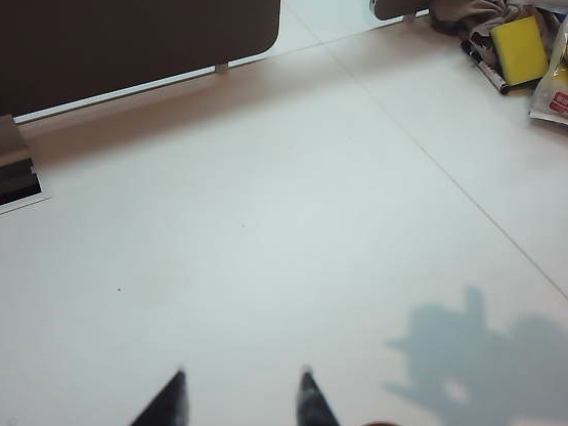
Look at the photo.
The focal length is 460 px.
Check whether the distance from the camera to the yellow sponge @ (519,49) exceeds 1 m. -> no
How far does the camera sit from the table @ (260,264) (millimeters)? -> 572 mm
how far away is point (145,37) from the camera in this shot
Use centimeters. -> 66.7 cm
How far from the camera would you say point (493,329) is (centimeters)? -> 53.9 cm
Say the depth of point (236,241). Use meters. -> 0.590 m
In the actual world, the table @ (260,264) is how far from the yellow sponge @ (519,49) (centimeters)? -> 59.1 cm
